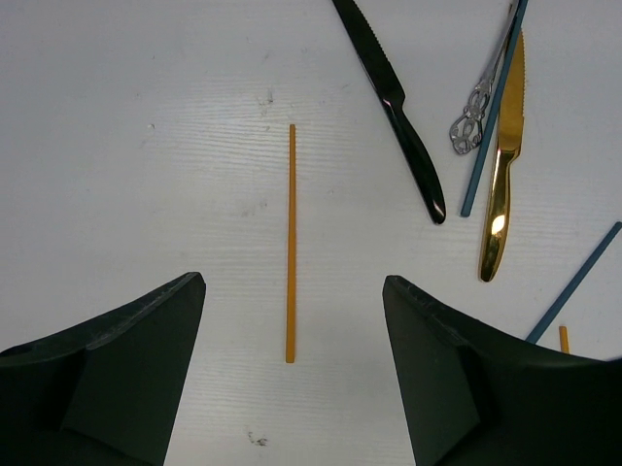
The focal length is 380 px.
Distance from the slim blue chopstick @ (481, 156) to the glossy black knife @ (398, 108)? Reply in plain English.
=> The vector from the glossy black knife @ (398, 108) to the slim blue chopstick @ (481, 156) has a length of 7.4 cm.
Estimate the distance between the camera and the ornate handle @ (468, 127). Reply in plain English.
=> Relative to the camera, the ornate handle @ (468, 127) sits at a depth of 29.6 cm.
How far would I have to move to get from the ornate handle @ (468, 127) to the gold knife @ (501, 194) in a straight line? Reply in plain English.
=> Measured point to point, the ornate handle @ (468, 127) and the gold knife @ (501, 194) are 5.8 cm apart.
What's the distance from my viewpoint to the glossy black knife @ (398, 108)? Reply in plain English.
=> The glossy black knife @ (398, 108) is at a depth of 29.3 cm.
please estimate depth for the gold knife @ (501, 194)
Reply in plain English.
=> Seen from the camera, the gold knife @ (501, 194) lies at a depth of 29.6 cm.
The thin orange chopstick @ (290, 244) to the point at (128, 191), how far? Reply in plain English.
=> The thin orange chopstick @ (290, 244) and the point at (128, 191) sit about 13.6 cm from each other.
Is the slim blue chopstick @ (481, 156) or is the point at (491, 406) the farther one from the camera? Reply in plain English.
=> Between the point at (491, 406) and the slim blue chopstick @ (481, 156), the one that lies farther from the camera is the slim blue chopstick @ (481, 156).
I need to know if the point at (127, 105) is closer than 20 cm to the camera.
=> no
